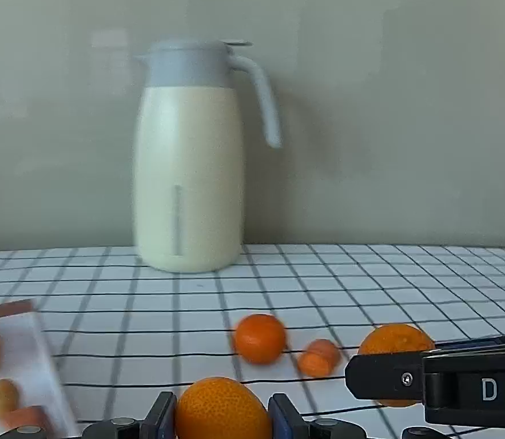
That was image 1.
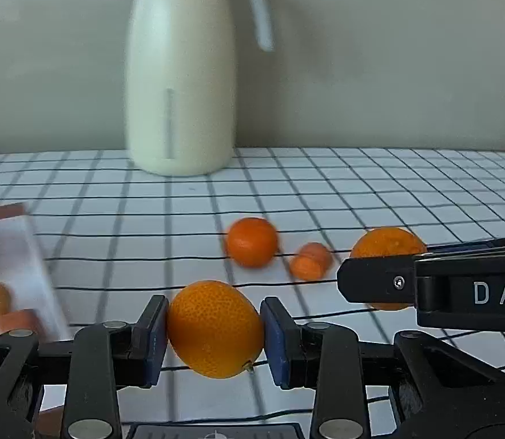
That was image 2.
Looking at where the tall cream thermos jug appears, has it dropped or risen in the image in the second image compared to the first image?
Risen

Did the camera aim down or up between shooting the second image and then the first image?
Up

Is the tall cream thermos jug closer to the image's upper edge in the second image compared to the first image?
Yes

